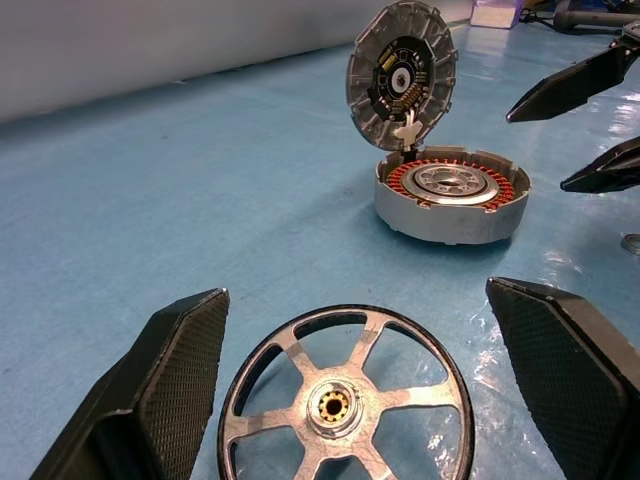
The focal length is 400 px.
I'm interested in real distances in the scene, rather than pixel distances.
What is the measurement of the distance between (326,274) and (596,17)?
1006 millimetres

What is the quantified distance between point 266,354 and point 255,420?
2.7cm

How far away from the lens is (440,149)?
286 millimetres

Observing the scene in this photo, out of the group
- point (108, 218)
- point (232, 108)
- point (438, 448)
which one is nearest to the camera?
point (438, 448)

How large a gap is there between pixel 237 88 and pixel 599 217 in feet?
1.496

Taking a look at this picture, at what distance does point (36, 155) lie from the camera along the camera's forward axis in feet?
1.202

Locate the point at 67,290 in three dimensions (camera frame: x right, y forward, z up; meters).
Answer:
(-0.146, 0.219, -0.022)

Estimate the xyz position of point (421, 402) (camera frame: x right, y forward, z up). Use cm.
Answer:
(3.0, 12.5, -4.8)

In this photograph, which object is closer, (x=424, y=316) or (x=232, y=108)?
(x=424, y=316)

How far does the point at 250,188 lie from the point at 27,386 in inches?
7.53

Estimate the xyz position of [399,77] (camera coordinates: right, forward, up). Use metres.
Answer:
(0.050, 0.264, 0.117)

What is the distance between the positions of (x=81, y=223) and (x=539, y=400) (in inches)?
11.50

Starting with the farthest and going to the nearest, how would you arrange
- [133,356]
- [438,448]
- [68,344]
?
[68,344]
[438,448]
[133,356]

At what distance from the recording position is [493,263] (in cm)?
23.7

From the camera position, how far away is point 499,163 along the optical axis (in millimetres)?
267

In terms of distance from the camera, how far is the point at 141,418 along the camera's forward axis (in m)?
0.060

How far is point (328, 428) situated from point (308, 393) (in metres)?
0.015

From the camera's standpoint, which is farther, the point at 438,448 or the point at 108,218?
the point at 108,218

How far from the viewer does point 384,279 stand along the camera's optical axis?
22.5 cm

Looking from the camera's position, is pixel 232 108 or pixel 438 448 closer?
pixel 438 448

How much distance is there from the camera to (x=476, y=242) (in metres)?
0.232

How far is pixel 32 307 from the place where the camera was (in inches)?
8.19

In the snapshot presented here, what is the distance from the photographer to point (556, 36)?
869 mm
